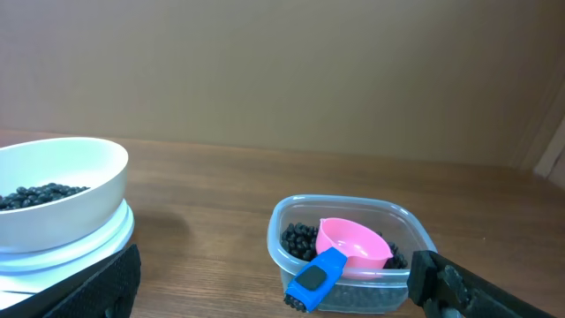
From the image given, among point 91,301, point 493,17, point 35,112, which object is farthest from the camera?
point 35,112

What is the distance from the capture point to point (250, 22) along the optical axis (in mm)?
530

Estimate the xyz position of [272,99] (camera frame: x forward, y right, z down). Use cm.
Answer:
(59.1, -1.5, -12.2)

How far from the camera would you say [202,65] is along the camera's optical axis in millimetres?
568

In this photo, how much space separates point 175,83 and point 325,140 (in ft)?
1.103

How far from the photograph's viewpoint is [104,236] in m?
0.308

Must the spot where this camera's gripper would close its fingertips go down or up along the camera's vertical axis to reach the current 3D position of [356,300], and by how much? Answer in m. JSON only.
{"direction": "down", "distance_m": 0.093}

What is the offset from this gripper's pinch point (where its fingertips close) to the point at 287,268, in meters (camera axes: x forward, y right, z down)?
(0.152, 0.007, 0.060)

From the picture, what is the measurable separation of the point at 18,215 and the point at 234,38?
43.3cm

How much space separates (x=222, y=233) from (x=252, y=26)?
381 mm

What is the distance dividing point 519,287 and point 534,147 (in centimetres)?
42.2

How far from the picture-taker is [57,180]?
1.204 feet

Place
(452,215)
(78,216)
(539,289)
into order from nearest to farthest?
(78,216), (539,289), (452,215)

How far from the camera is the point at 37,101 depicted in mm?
612

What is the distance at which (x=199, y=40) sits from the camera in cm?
54.8

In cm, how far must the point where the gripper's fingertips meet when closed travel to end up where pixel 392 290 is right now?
19.5

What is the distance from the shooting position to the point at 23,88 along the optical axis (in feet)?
1.973

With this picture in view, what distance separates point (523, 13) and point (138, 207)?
727 mm

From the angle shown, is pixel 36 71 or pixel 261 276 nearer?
pixel 261 276

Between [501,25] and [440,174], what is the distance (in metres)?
0.292

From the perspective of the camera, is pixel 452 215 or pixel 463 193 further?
pixel 463 193

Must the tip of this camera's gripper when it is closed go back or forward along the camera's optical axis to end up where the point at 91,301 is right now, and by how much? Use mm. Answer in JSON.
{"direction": "back", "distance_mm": 23}

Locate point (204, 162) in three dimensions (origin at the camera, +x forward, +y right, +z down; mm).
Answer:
(557, -146, 7)

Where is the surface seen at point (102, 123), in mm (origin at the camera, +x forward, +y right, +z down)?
(628, -390, -78)

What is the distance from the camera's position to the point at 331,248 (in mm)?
253

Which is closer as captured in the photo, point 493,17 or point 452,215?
point 452,215

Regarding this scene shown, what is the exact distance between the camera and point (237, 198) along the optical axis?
17.89 inches
